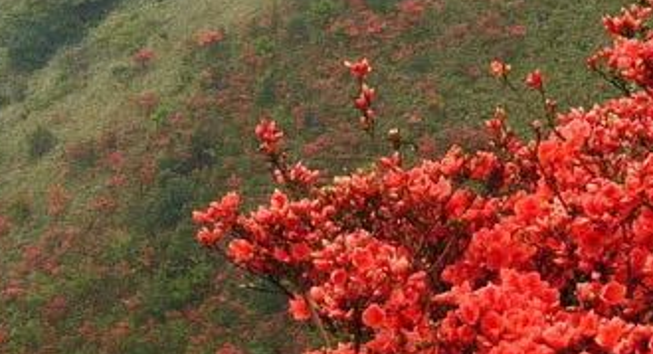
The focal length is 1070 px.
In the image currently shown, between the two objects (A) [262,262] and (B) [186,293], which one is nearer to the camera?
(A) [262,262]

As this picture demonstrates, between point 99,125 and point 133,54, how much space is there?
15.1 feet

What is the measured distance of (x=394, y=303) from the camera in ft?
18.2

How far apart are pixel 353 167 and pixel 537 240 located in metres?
25.8

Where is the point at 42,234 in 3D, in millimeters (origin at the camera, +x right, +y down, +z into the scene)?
(-9156, 1883, 35673)

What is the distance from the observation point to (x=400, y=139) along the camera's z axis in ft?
23.6

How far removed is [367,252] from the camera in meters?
5.77

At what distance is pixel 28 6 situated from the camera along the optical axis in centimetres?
4920

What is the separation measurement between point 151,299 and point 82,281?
2852mm

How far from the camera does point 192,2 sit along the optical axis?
44455 millimetres

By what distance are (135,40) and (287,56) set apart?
908 centimetres

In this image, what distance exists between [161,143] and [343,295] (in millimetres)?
31437

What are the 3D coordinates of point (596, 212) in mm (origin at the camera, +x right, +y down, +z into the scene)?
(1473, 193, 5703)

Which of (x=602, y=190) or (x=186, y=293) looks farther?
(x=186, y=293)

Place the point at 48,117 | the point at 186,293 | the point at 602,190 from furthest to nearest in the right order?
the point at 48,117 → the point at 186,293 → the point at 602,190

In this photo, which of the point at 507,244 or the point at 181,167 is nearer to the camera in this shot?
the point at 507,244

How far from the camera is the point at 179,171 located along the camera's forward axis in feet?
115

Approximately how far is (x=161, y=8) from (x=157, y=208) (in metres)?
14.2

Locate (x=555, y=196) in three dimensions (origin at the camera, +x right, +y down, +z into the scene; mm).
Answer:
(1405, 121, 6454)

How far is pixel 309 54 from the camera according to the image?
37.4m

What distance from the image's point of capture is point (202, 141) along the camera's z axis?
3553 cm

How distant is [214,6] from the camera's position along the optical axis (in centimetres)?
4293

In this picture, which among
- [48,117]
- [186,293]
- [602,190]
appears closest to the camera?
[602,190]
